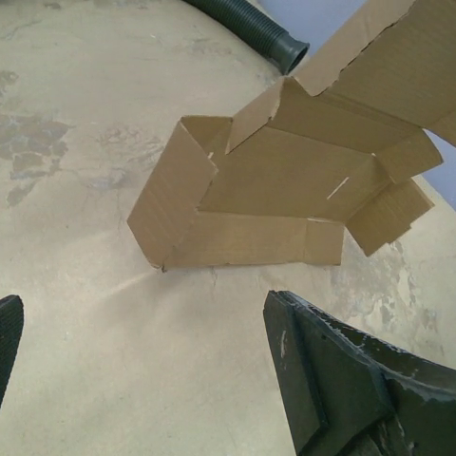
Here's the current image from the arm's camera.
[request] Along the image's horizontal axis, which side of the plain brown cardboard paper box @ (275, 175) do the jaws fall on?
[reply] left
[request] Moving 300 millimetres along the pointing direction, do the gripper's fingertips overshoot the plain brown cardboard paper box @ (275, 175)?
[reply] yes
